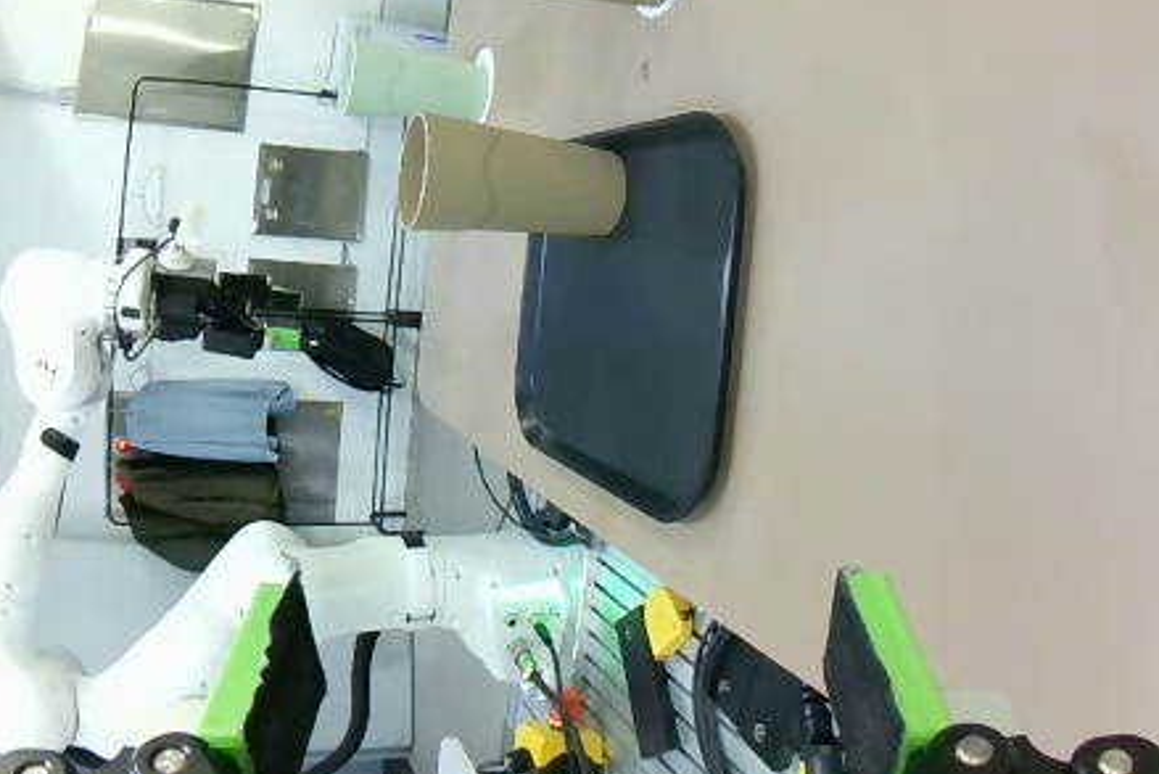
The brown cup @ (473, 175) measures 7.0 centimeters across.
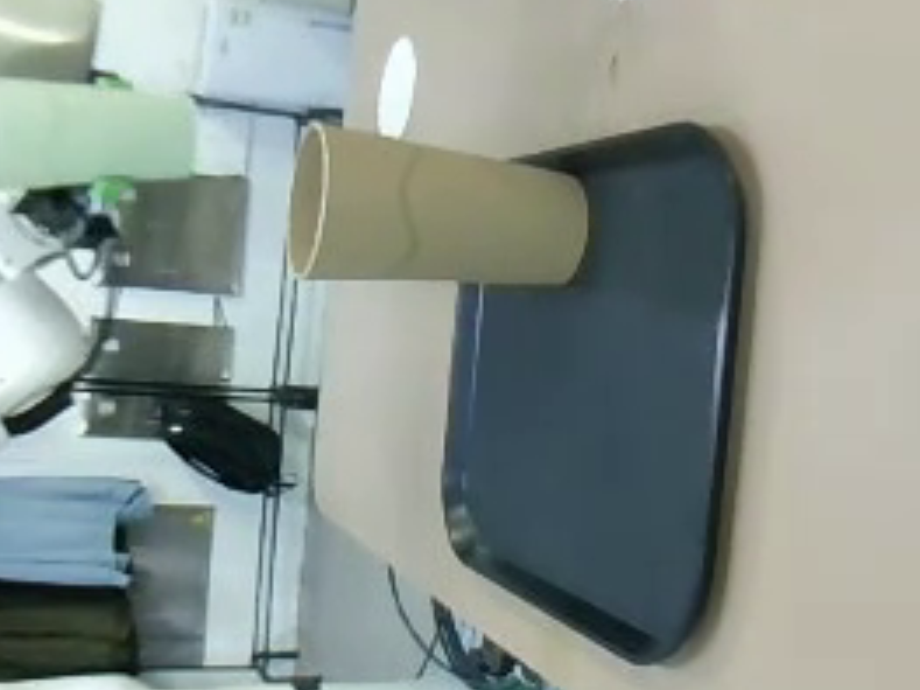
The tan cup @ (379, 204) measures 6.8 centimeters across.
